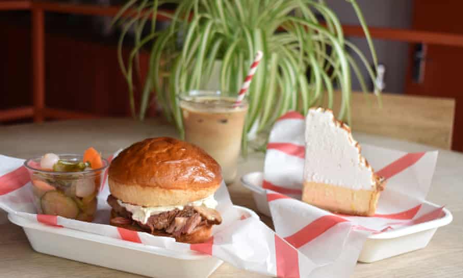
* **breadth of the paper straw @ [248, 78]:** 8 mm
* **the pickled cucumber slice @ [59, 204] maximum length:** 41 mm
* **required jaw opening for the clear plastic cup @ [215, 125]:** 91 mm
